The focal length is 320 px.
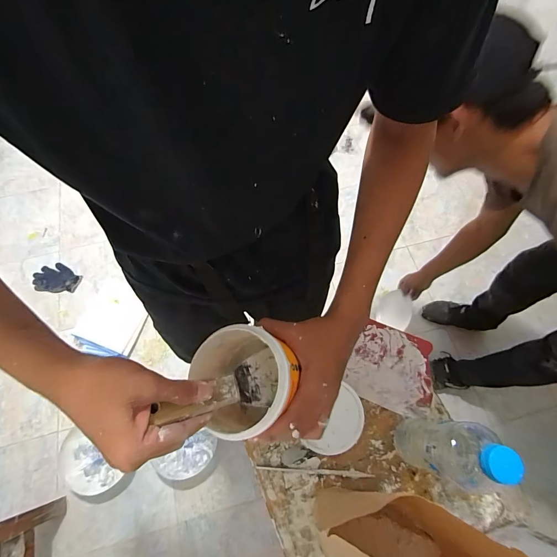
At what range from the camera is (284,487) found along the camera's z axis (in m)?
0.482

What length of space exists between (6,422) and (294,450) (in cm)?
134.7

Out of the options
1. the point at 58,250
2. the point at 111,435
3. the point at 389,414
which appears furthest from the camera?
the point at 58,250

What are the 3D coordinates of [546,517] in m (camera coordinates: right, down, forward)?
(0.984, 0.876, 1.165)

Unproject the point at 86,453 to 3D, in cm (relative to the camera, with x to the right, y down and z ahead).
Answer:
(-70.5, 64.5, 116.7)

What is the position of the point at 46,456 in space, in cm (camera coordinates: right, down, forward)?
(-86.7, 66.6, 118.7)

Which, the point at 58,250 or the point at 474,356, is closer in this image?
the point at 474,356

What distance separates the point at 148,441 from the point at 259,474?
29.9cm

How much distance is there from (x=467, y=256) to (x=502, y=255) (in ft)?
3.084

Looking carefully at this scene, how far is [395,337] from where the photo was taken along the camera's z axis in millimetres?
564

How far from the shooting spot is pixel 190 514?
1128 millimetres

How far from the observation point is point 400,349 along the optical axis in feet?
1.828

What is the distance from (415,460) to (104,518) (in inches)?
46.60

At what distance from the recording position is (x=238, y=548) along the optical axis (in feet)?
3.592

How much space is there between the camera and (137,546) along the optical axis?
3.573 ft

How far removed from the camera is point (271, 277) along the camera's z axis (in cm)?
41.4

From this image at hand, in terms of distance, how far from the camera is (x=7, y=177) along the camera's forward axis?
1.790m

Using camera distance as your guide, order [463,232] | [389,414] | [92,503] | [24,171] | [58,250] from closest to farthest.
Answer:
[389,414], [463,232], [92,503], [58,250], [24,171]

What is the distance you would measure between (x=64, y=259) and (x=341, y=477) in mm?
1559

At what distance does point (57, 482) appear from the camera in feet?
3.801

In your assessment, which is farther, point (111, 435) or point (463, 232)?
point (463, 232)

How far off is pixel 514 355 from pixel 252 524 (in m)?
1.074

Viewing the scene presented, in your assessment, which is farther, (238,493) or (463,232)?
(238,493)
